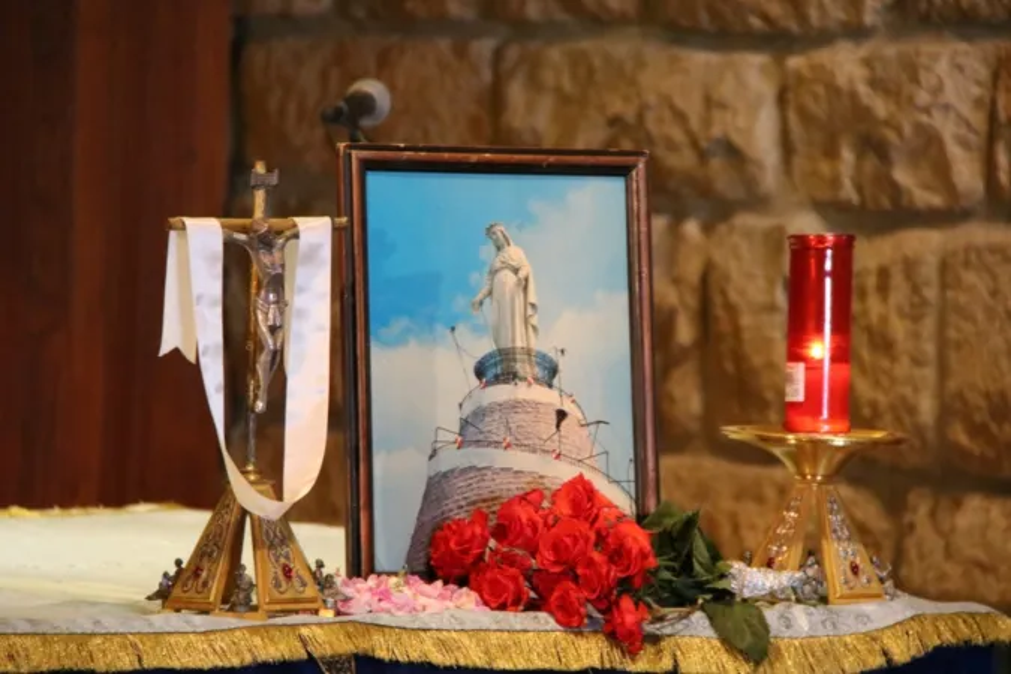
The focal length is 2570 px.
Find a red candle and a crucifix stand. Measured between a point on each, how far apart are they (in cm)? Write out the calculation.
Red candle: at (818, 333), depth ≈ 273.5 cm
Crucifix stand: at (228, 517), depth ≈ 253.0 cm
Gap across the image ≈ 63.3 cm
Depth gap = 273.5 − 253.0 = 20.5 cm
Straight-line distance = √(gap across the image² + depth gap²) = √(63.3² + 20.5²) = 66.5 cm
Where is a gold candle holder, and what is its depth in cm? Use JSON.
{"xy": [818, 506], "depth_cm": 272.5}
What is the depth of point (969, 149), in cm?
302.0
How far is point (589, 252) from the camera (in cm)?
279.0
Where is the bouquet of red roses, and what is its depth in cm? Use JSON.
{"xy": [553, 559], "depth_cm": 254.5}
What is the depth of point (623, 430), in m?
2.769
